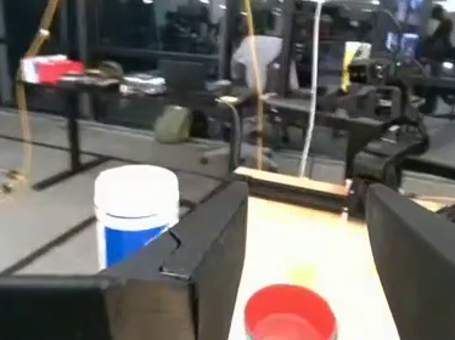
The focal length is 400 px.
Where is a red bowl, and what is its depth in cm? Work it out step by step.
Position in the image: (288, 316)
Edges: (245, 315), (333, 315)
Size in pixels = 333 - 245 = 88 px
Actual size ~ 12.1 cm
Distance = focal length * actual size / size in pixels = 400 * 12.1 / 88 = 55.0 cm
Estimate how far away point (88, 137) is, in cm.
387.9
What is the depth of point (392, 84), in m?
0.868
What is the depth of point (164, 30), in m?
3.815
